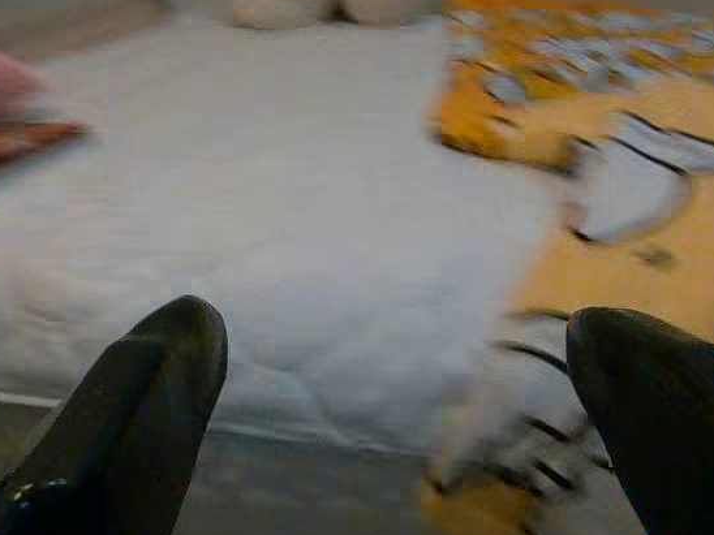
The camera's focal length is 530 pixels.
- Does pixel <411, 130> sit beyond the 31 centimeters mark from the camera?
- Yes
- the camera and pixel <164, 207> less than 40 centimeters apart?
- No
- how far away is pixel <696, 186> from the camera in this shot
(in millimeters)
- 415 millimeters
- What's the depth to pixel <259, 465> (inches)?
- 17.2 inches
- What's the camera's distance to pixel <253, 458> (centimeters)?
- 43.1 centimeters
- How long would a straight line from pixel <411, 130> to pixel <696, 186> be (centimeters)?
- 34.2 centimeters
